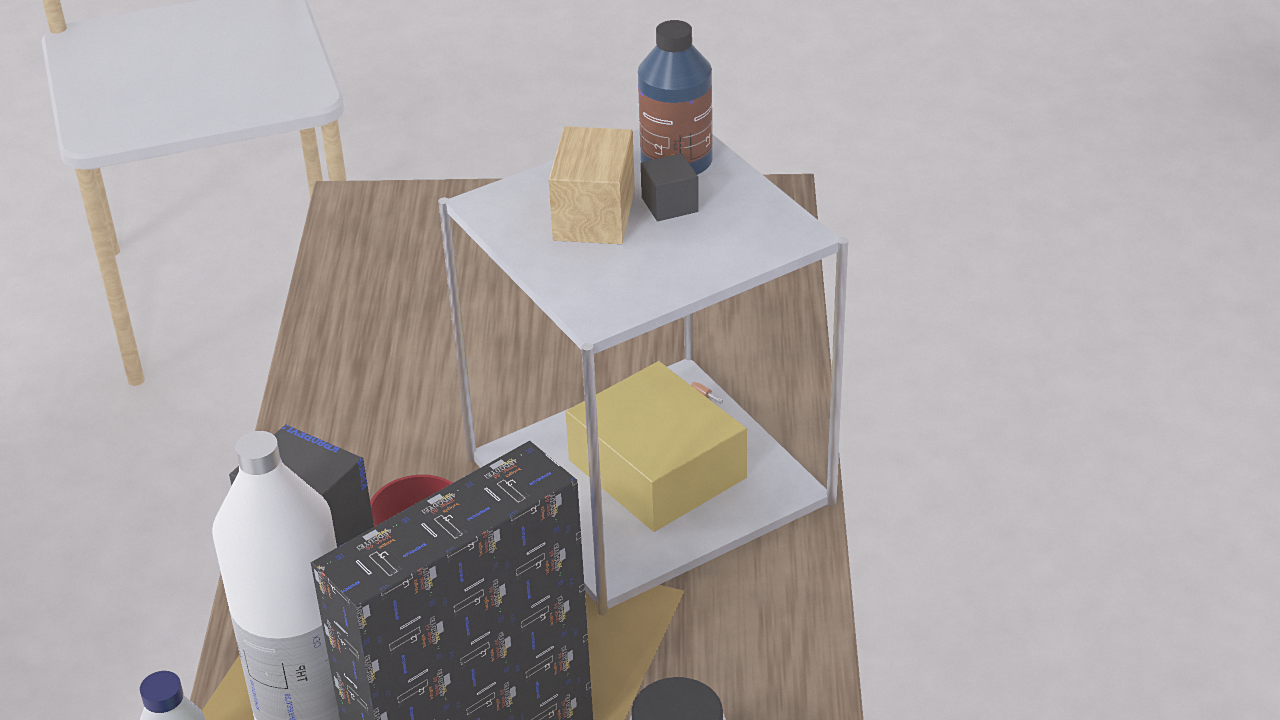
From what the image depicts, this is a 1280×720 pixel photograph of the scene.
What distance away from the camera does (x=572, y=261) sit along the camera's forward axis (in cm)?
164.4

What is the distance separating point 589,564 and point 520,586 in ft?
0.974

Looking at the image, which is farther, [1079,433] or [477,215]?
[1079,433]

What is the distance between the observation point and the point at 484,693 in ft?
4.984

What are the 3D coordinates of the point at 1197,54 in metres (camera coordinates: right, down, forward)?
(1.119, -0.613, 4.073)

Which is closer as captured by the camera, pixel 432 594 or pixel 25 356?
pixel 432 594

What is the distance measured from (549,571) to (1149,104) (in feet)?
8.979

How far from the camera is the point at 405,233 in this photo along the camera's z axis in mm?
2184

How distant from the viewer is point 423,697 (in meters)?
1.472

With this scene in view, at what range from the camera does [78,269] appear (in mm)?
3622

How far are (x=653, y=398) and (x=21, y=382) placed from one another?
185.4cm

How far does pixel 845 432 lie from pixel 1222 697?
735 millimetres

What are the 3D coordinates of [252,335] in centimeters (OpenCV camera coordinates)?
(-66.1, -4.2, 346.2)

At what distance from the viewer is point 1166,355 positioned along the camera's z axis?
335.3 cm

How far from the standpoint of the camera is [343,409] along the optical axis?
6.440 feet

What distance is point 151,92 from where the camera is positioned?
10.518 feet

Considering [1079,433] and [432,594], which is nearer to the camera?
[432,594]
